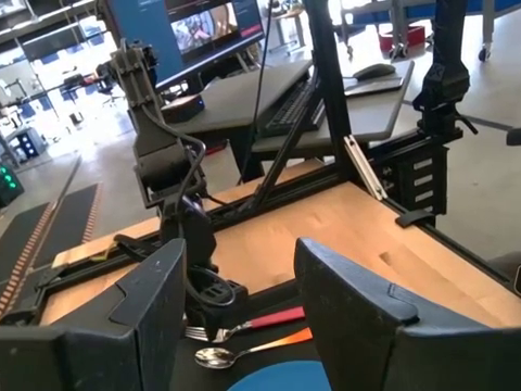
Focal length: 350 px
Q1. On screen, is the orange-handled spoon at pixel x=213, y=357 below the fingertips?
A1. yes

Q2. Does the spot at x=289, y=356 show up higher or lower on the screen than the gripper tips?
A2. lower

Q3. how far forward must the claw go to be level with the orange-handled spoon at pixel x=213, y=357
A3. 28.6 centimeters

